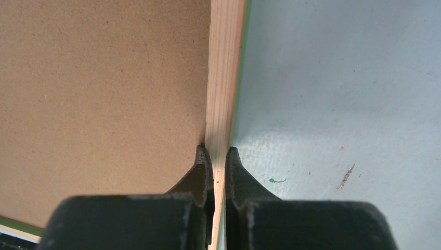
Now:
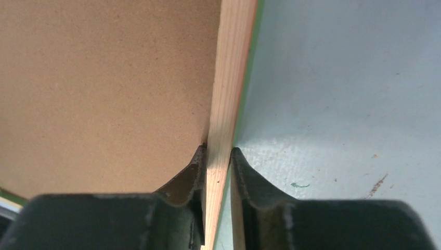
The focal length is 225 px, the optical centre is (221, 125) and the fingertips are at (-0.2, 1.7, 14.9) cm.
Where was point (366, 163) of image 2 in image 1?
[335, 155]
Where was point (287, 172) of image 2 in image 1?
[264, 168]
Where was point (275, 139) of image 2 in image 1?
[251, 137]
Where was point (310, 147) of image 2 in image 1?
[283, 143]
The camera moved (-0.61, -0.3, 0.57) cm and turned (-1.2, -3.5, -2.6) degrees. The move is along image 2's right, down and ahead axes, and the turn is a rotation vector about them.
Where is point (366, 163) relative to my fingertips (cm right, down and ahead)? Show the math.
In image 1: (335, 155)
Lens distortion: small
Corrected for the turn = (335, 155) rotated by (1.2, 3.5, 2.6) degrees = (351, 157)
Parallax in x = 351 − 366 = -15 px
Pixels from centre = 351 − 221 = 130 px
Depth = (focal length × move right − pixels from centre × move ahead) ÷ parallax = (225 × (-0.61) − 130 × 0.57) ÷ (-15) = (-137.25 − 74.1) ÷ (-15) = -211.35 ÷ (-15) = 14.1 cm
Right of the camera ≈ 9.3 cm
Down from the camera ≈ 2.4 cm
From the fingertips = (right, down, depth) − fingertips = (9.3, 2.4, 14.1) − (-0.2, 1.7, 14.9) = (9.5, 0.7, -0.8) cm
Would the fingertips close on that exact spot? no
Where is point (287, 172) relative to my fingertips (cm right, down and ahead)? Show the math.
In image 1: (264, 168)
Lens distortion: small
Corrected for the turn = (264, 168) rotated by (1.2, 3.5, 2.6) degrees = (276, 166)
Parallax in x = 276 − 287 = -11 px
Pixels from centre = 276 − 221 = 55 px
Depth = (focal length × move right − pixels from centre × move ahead) ÷ parallax = (225 × (-0.61) − 55 × 0.57) ÷ (-11) = (-137.25 − 31.35) ÷ (-11) = -168.6 ÷ (-11) = 15.3 cm
Right of the camera = (x − centre x) × depth ÷ focal length = (287 − 221) × 15.3 ÷ 225 = 4.5 cm
Down from the camera = (y − centre y) × depth ÷ focal length = (172 − 125) × 15.3 ÷ 225 = 3.2 cm
From the fingertips = (right, down, depth) − fingertips = (4.5, 3.2, 15.3) − (-0.2, 1.7, 14.9) = (4.7, 1.5, 0.4) cm
Would the fingertips close on that exact spot? maybe
